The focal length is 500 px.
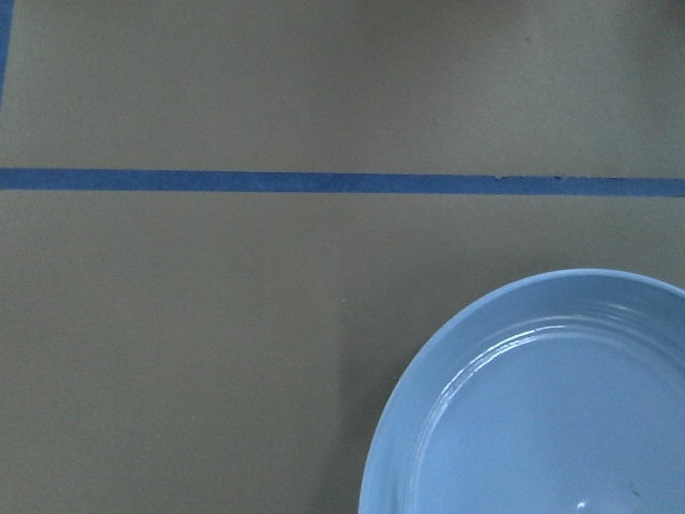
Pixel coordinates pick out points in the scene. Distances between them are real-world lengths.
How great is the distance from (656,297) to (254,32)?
0.22 meters

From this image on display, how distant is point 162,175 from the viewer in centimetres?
22.7

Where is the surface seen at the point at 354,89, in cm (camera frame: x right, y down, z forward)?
(0.6, -8.4, 24.7)

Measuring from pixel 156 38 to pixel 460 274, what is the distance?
0.608ft

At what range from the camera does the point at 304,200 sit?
0.23 meters

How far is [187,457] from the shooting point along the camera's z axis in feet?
0.67

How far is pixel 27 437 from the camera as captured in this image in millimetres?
199

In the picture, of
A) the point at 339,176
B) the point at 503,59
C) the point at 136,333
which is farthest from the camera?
the point at 503,59

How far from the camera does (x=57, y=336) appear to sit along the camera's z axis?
0.21m

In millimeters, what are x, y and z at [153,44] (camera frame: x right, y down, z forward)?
(-91, -104, 240)

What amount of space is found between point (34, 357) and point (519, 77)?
0.865ft

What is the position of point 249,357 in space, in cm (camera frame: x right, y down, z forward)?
(-4.0, 4.2, 21.5)

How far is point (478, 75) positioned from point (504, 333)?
0.13 metres

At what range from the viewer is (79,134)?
0.23 meters

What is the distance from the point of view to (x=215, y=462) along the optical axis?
205 millimetres

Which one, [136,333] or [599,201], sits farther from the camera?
[599,201]

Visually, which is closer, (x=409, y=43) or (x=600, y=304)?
(x=600, y=304)

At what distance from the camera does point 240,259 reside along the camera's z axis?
0.731 feet

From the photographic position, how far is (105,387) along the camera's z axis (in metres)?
0.21

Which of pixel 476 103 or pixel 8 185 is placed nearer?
pixel 8 185

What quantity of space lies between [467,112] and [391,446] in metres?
0.16

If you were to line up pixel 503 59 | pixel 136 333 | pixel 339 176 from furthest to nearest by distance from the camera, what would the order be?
pixel 503 59
pixel 339 176
pixel 136 333
